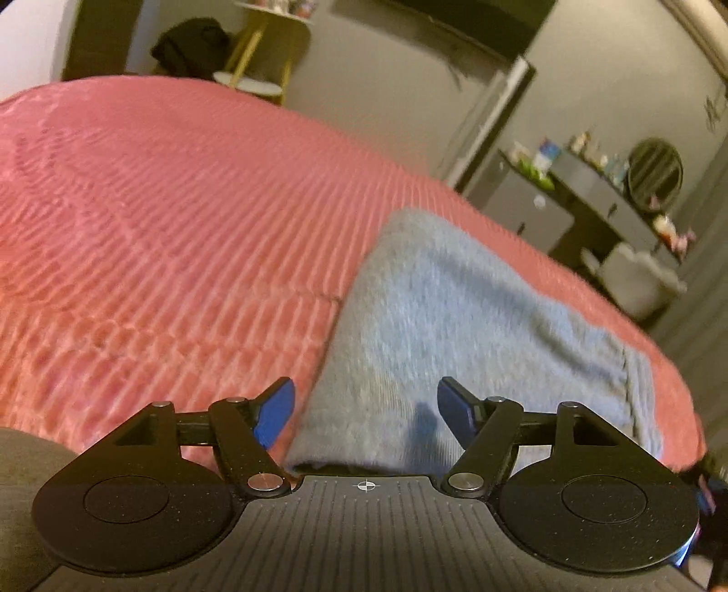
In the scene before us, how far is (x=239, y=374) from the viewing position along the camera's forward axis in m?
0.191

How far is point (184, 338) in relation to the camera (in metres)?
0.187

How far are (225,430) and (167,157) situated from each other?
0.347 m

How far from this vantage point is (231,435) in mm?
79

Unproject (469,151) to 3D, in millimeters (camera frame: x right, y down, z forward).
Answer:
(497, -759, 1526)

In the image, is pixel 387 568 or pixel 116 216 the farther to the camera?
pixel 116 216

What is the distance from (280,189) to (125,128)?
0.232m

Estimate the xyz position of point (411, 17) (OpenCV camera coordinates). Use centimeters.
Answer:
(24.0, -159.5, 139.1)

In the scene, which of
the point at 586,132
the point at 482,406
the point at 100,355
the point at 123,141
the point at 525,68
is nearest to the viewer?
the point at 482,406

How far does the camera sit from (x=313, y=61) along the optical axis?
163.9 centimetres

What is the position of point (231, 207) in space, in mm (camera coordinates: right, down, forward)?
(-127, -92, 294)

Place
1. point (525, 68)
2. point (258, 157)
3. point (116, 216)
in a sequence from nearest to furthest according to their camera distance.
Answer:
1. point (116, 216)
2. point (258, 157)
3. point (525, 68)

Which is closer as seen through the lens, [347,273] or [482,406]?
[482,406]

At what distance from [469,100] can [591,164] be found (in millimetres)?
759

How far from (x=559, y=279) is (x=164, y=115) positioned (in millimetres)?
742

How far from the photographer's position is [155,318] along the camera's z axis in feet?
0.610

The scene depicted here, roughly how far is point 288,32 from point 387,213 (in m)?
1.877

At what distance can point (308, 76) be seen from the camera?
66.85 inches

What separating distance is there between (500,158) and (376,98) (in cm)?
80.0

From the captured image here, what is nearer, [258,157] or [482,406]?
[482,406]

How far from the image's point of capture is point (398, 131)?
1.829m

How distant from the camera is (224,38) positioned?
1396mm

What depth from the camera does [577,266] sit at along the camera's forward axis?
5.227 feet
